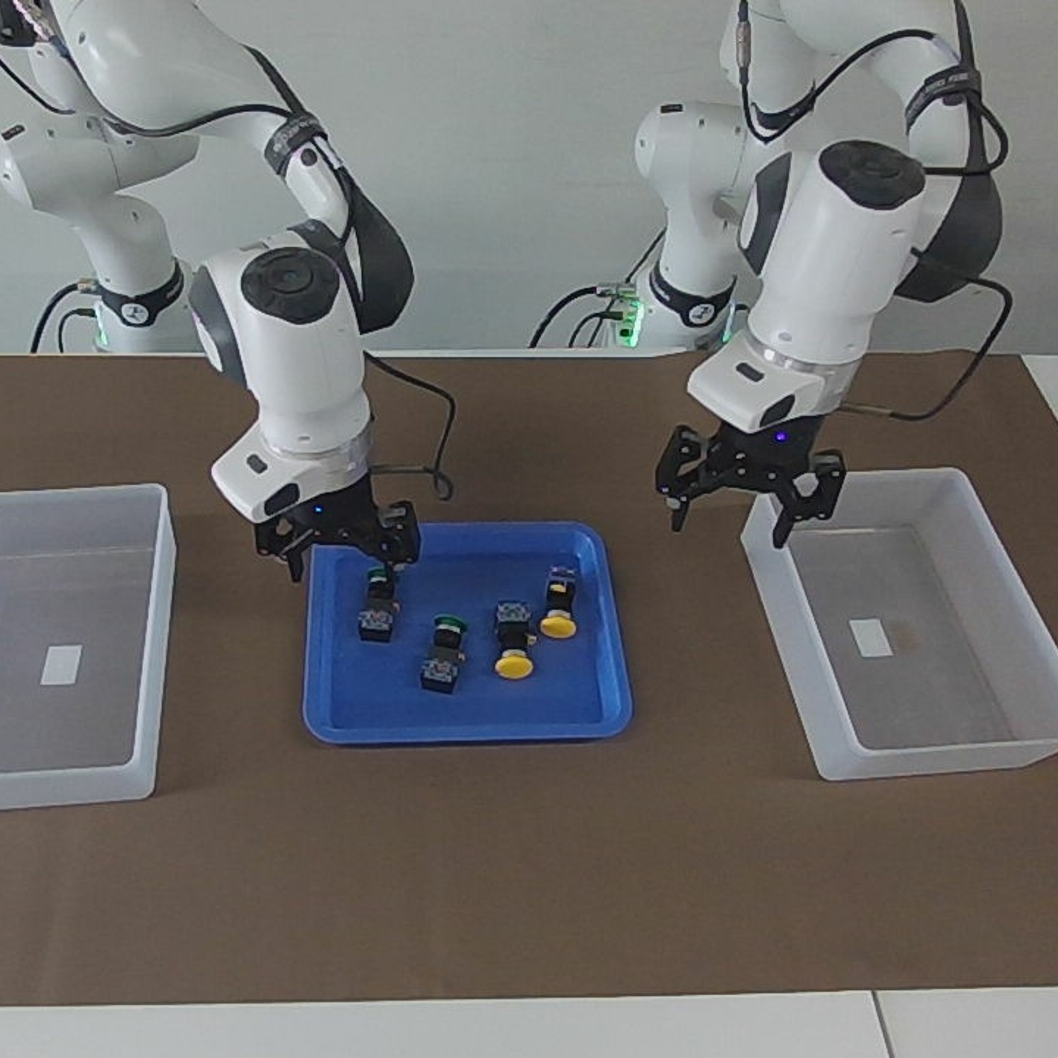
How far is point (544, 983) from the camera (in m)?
0.788
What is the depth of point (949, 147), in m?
0.678
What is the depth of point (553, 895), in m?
0.834
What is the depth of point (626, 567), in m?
1.045
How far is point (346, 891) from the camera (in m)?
0.830
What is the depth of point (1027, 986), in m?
0.802
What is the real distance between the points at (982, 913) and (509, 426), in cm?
72.0
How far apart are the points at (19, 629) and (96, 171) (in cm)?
55.8
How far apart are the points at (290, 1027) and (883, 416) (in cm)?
101.9
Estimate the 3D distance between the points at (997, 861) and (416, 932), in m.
0.558
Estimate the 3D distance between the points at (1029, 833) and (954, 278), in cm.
56.3
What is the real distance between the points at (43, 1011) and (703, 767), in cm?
64.4
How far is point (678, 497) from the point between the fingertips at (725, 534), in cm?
7.1
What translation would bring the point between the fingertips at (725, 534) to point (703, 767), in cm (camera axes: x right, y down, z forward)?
0.4, 23.5, 7.9
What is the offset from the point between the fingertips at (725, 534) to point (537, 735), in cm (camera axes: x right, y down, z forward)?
-16.3, 20.4, 8.4
